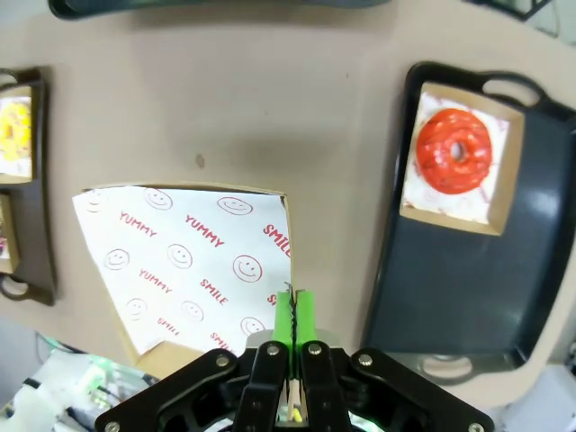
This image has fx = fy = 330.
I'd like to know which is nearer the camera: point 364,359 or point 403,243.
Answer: point 364,359
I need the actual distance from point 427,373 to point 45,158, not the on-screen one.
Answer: 65.7 cm
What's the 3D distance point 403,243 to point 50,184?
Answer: 51.3 cm
